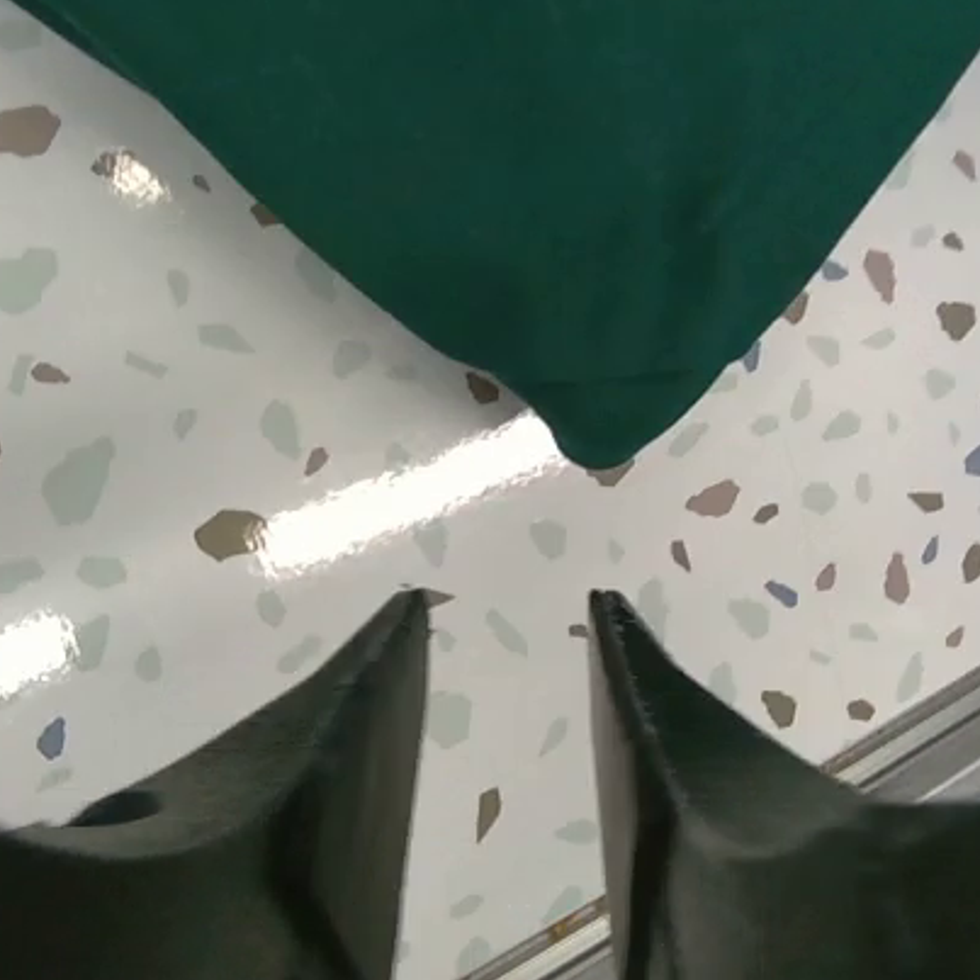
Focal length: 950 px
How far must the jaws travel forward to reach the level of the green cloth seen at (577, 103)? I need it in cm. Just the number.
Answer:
12.7
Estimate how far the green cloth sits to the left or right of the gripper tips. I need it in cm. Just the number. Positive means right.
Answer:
1.2
